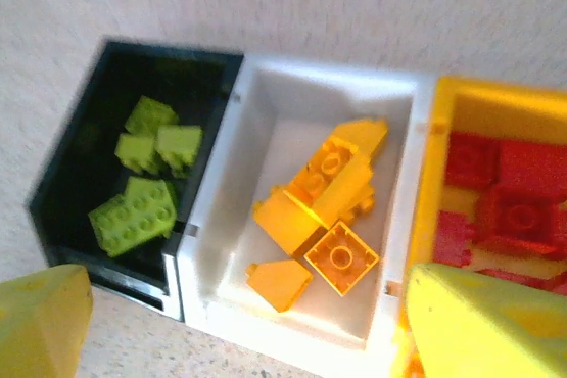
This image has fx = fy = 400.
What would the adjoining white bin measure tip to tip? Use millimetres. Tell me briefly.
That's around 181 millimeters.

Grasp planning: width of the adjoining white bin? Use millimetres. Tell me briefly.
Something like 119 millimeters.

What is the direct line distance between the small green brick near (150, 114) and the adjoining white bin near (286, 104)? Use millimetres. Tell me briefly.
approx 119 millimeters

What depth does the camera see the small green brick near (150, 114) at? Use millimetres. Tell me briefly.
341 millimeters, roughly.

